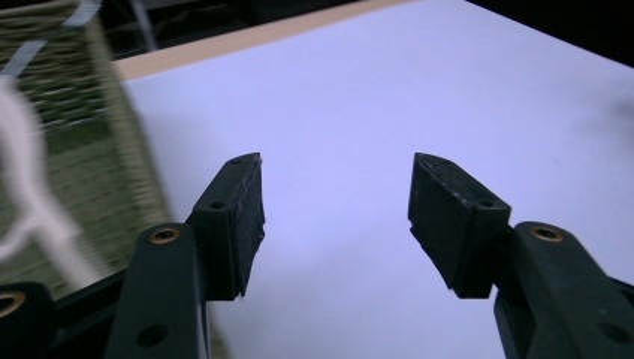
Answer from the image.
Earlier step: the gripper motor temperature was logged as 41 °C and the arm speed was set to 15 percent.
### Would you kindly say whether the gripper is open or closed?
It is open.

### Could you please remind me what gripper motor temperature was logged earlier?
41 °C

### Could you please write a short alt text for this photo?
A black two-jaw gripper is held over a white surface, with a green woven item at the left.

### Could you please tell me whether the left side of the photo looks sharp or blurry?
The left side of the photo looks blurry.

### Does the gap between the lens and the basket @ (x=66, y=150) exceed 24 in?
no

